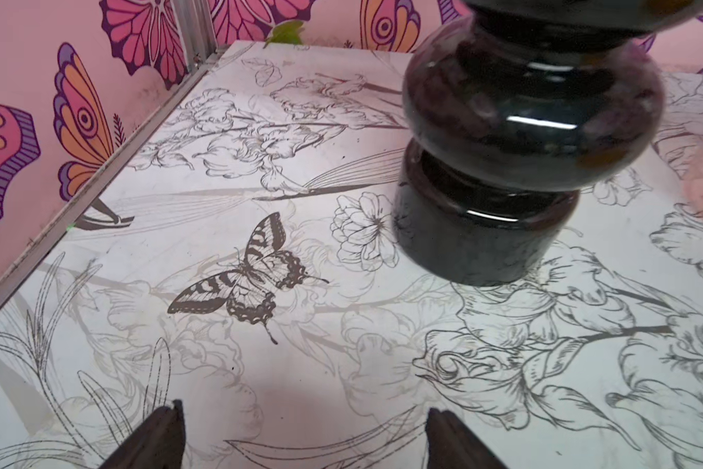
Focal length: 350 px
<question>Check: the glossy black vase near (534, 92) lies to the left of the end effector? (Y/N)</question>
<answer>N</answer>
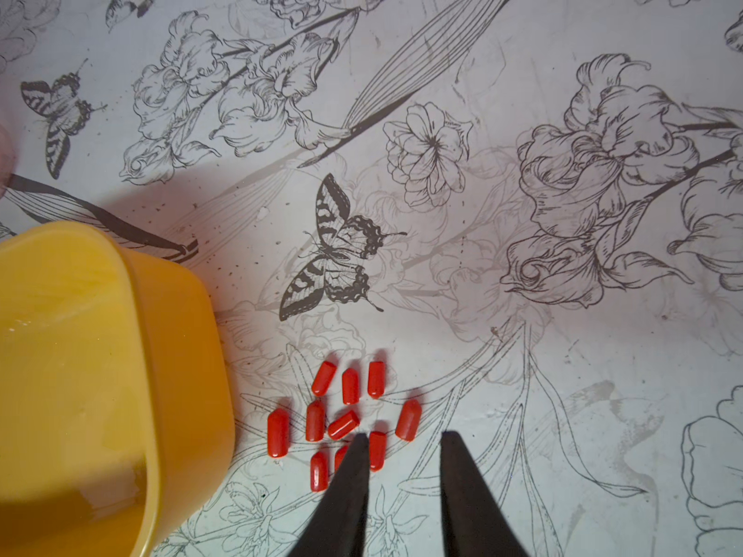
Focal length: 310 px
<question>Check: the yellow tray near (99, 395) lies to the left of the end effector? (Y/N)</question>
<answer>Y</answer>
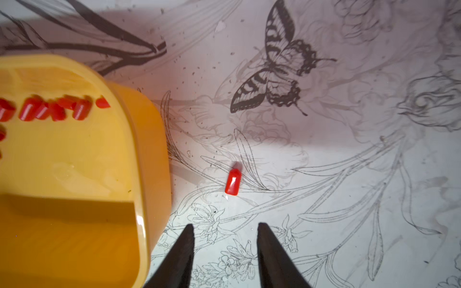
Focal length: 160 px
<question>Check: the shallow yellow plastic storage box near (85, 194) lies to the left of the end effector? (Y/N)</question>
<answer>Y</answer>
